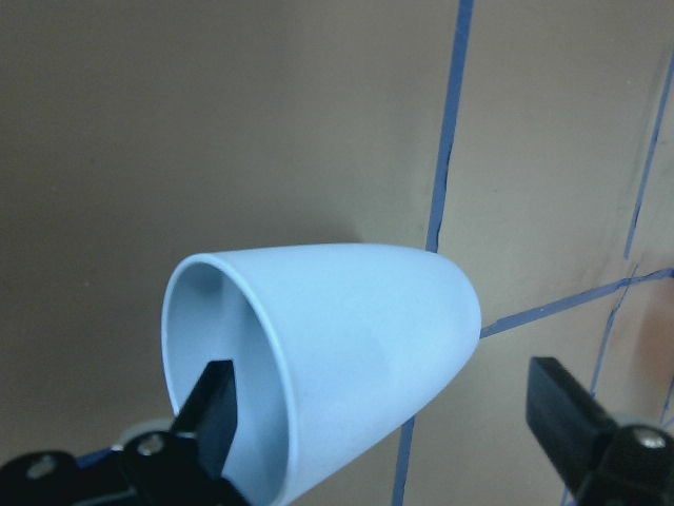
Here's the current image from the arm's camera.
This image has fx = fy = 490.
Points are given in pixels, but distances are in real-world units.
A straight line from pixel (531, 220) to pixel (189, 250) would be 21.6 cm long.
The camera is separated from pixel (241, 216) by 18.5 cm.
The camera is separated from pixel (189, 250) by 17.6 cm.
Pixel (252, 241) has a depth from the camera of 19.1 cm.
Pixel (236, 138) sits 17.5 cm from the camera.
